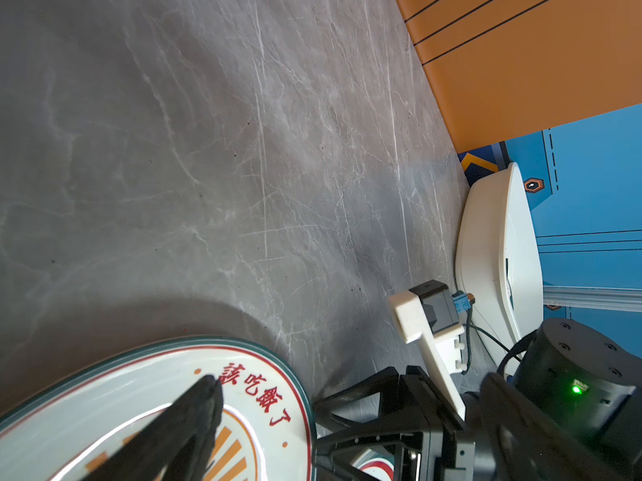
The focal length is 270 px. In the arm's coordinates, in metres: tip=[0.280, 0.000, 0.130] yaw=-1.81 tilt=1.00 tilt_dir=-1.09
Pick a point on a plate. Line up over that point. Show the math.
Plate: at (54, 439)
Spot straight below the gripper: (218, 344)
Gap right in the picture: about -0.062 m
Gap up in the picture: about -0.025 m
Picture right, in the arm's axes = (cos(yaw), sin(yaw)) = (cos(-1.81), sin(-1.81)) = (-0.237, -0.972)
Picture up, in the arm's axes = (-sin(yaw), cos(yaw)) = (0.972, -0.237)
Move = gap right * picture right + gap up * picture up = -0.062 * (-0.237, -0.972) + (-0.025) * (0.972, -0.237) = (-0.010, 0.066) m
New position = tip + move = (0.280, 0.000) + (-0.010, 0.066) = (0.270, 0.066) m
Distance to move = sqrt((-0.010)^2 + 0.066^2) = 0.067 m
Lined up before moving (within 0.02 m)? 0.067 >= 0.02, so no
